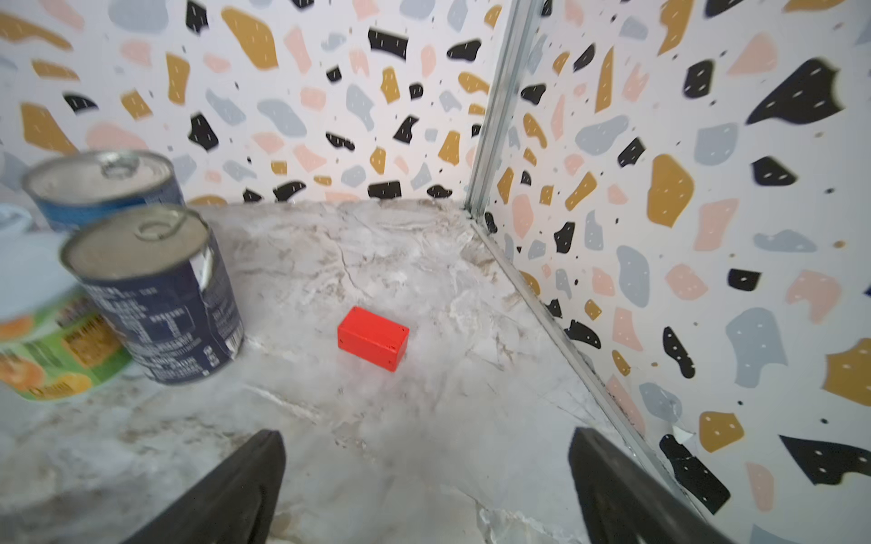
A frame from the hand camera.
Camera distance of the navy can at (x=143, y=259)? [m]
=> 0.187 m
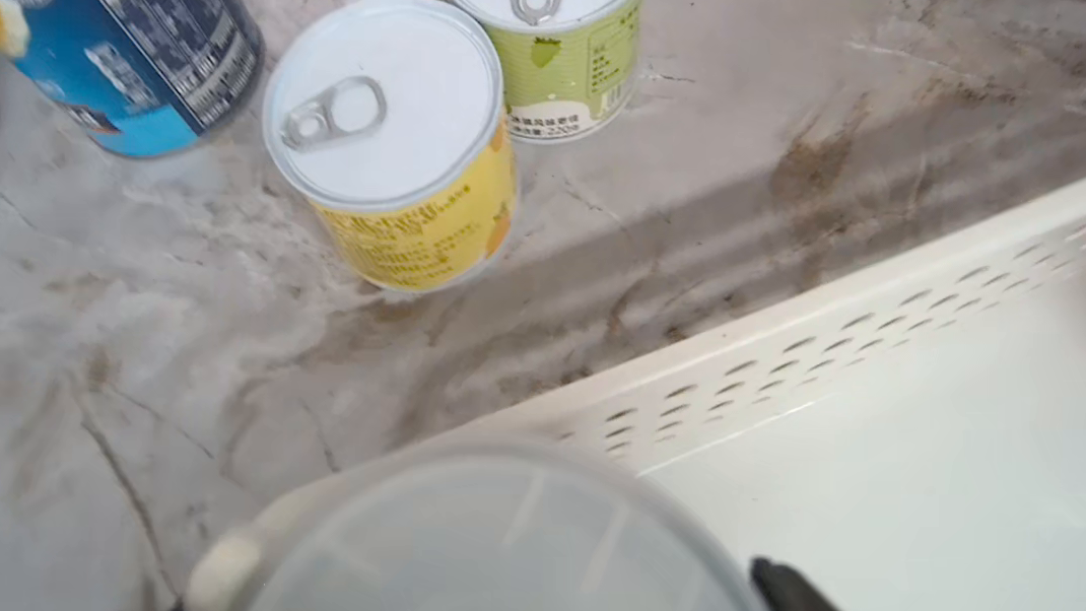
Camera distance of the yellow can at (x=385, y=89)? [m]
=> 0.210 m
